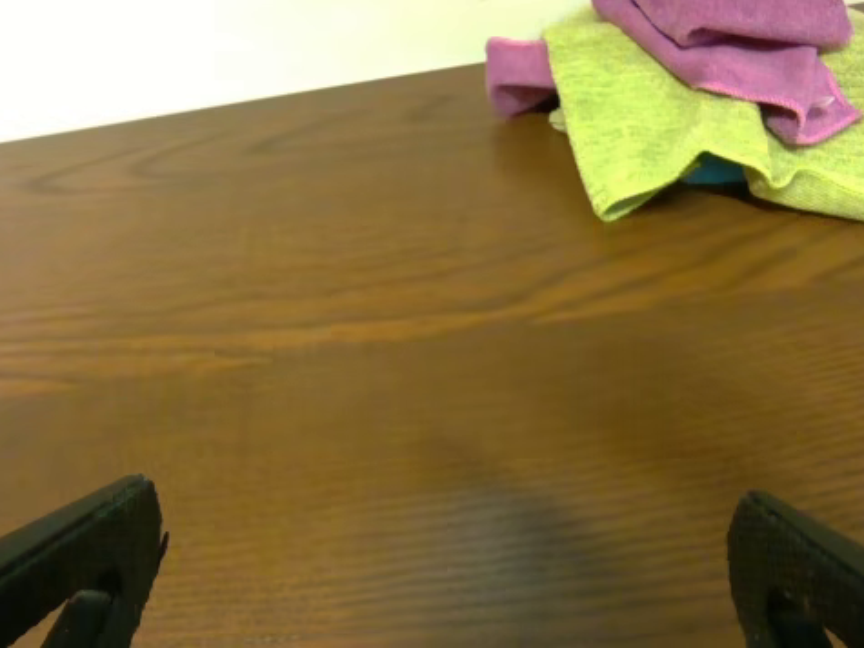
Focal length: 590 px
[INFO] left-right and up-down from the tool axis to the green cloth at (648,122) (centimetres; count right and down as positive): [12.3, -3.1]
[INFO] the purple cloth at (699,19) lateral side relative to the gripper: right
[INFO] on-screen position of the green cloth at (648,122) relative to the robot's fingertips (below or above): above
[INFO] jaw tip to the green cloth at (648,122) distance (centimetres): 32.6
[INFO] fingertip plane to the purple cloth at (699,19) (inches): 12.3
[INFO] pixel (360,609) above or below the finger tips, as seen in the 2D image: below
